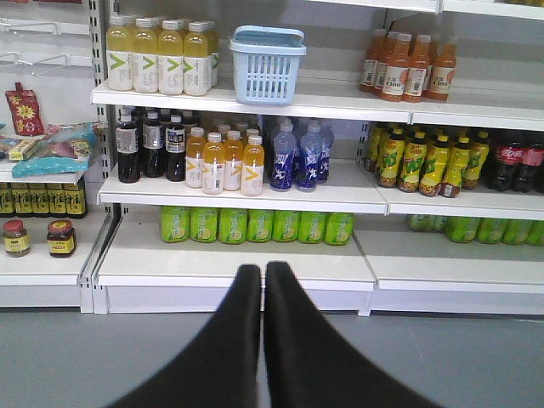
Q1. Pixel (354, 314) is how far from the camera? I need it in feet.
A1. 4.8

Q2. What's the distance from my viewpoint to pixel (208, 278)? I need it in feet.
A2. 4.3

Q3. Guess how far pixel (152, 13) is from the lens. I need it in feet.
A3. 4.5

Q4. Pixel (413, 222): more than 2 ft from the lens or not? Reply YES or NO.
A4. YES

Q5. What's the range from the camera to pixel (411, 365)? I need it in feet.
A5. 4.2

